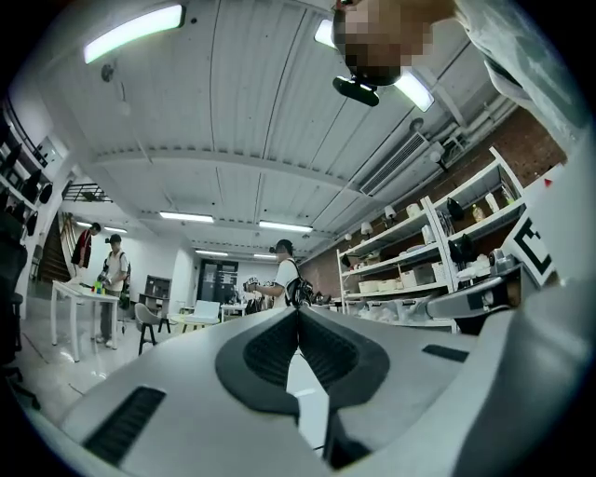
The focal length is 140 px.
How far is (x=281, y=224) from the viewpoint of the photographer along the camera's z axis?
3.03m

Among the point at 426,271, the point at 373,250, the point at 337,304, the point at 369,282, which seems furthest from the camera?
the point at 337,304

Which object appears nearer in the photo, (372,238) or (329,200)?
(372,238)

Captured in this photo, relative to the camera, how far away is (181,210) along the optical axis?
2.86 metres

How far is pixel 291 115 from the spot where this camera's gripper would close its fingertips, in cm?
195.3

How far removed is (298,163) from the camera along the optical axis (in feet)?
6.70

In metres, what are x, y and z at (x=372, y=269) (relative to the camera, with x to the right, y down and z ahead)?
(1.313, 0.542, 2.265)

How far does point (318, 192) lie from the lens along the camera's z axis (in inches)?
105.19

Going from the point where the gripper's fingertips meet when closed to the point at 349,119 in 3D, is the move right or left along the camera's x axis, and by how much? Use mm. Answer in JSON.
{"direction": "right", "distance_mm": 641}

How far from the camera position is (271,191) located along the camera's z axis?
2625mm

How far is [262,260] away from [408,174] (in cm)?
542.6

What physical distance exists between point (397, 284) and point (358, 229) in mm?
2019

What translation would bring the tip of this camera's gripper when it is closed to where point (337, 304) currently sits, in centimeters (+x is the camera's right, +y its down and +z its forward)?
(99.7, 156.4, 311.8)

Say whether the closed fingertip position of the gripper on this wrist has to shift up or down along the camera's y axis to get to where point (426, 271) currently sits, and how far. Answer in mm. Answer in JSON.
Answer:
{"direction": "down", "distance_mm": 341}

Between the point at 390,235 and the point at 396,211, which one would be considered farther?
the point at 396,211

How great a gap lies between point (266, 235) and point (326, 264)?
7.276 feet

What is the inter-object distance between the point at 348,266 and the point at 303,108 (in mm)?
2674

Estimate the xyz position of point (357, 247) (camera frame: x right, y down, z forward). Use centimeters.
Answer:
(112.2, 16.1, 250.5)

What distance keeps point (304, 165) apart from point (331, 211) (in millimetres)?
1499

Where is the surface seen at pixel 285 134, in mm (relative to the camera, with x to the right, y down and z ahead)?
(-147, -1354, 1587)

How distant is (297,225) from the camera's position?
10.307ft

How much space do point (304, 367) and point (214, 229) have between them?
432.6 centimetres

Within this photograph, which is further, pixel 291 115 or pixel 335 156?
pixel 335 156

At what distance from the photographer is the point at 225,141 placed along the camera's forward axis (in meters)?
1.58

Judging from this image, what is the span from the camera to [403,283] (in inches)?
64.91

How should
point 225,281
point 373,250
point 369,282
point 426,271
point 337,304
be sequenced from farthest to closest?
point 225,281 → point 337,304 → point 373,250 → point 369,282 → point 426,271

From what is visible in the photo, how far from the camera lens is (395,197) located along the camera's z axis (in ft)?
7.53
